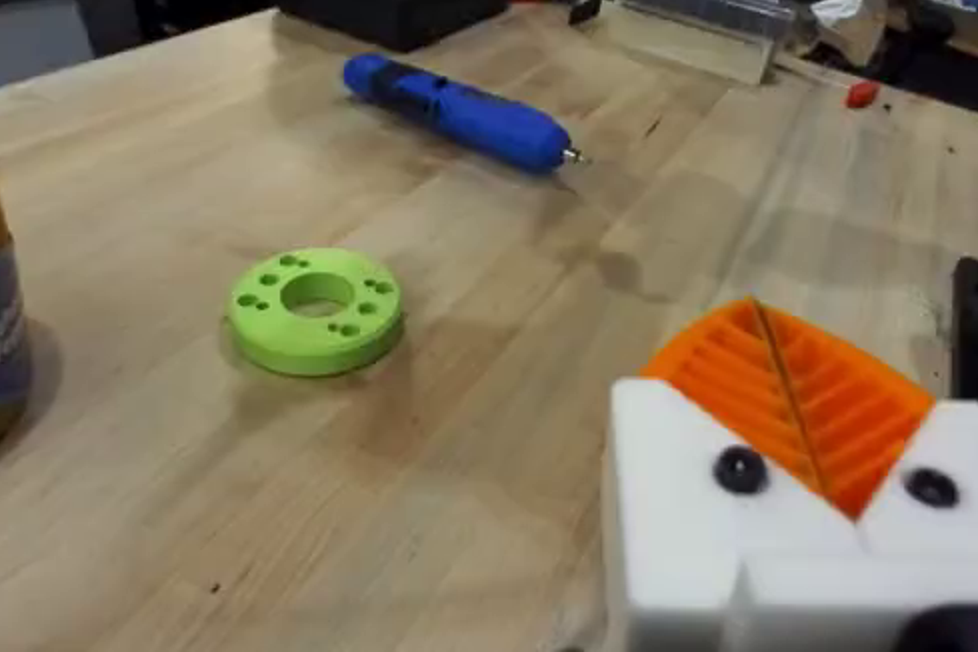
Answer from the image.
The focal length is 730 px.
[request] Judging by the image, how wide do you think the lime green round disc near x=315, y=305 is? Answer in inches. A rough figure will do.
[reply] 3in
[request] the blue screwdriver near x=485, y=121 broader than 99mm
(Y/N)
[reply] N
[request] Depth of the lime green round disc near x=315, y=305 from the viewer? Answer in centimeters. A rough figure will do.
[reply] 41cm
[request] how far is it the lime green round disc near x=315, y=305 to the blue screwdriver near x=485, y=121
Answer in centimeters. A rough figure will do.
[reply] 22cm
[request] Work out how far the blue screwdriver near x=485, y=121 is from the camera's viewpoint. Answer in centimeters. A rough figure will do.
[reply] 56cm
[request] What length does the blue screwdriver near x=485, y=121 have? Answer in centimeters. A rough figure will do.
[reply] 22cm
